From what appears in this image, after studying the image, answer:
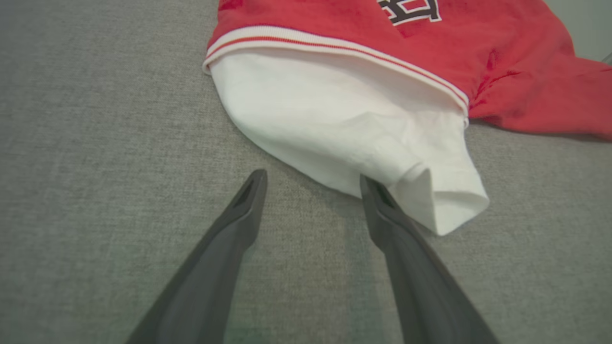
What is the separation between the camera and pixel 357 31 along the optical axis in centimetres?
13.3

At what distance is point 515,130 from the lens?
0.166 metres

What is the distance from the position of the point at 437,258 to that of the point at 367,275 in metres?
0.041

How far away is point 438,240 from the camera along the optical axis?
0.114 m

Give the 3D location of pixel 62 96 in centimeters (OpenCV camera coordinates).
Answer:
(-12.2, -3.8, 11.1)

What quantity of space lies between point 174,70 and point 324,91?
8.8 cm

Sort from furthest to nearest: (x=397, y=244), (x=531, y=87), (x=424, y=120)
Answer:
(x=531, y=87) > (x=424, y=120) > (x=397, y=244)

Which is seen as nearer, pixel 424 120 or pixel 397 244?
pixel 397 244

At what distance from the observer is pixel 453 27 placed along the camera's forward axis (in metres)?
0.178

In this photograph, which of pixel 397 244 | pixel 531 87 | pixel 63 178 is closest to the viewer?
pixel 397 244

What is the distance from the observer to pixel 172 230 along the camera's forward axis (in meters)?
0.094

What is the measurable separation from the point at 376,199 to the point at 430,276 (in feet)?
0.102

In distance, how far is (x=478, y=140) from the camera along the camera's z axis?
0.152m

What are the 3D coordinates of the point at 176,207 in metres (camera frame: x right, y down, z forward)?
(-0.054, 0.015, 0.098)

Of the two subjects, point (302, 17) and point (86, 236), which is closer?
point (86, 236)

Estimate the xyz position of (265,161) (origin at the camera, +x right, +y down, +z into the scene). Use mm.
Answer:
(-20, -5, 115)

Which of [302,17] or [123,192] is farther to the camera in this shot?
[302,17]

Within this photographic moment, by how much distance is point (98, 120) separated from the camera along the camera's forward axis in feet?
0.355

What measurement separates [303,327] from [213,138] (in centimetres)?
9.1

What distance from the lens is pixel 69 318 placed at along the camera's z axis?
2.99 inches

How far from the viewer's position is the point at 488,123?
16.3 centimetres

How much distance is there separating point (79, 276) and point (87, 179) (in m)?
0.039

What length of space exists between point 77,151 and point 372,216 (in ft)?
0.422
